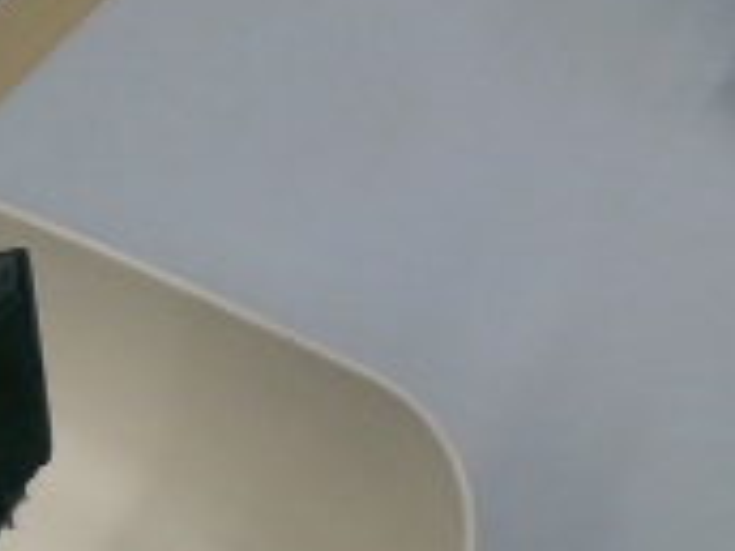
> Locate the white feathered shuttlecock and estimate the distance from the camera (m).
I can't spot any white feathered shuttlecock.
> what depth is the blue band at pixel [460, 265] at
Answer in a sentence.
No blue band in view, so I can't say.
